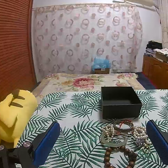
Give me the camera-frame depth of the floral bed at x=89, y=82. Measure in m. Approximately 1.32 meters.
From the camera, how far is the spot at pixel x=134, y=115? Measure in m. Approximately 0.31 meters.
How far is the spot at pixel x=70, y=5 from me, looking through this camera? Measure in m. Approximately 1.75 meters.
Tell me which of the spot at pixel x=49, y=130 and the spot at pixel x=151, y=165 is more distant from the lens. The spot at pixel x=151, y=165.
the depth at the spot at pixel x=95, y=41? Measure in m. Approximately 2.06 meters.
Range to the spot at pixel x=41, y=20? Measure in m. Approximately 1.84 meters.
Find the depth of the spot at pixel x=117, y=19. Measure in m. Approximately 1.83 meters.
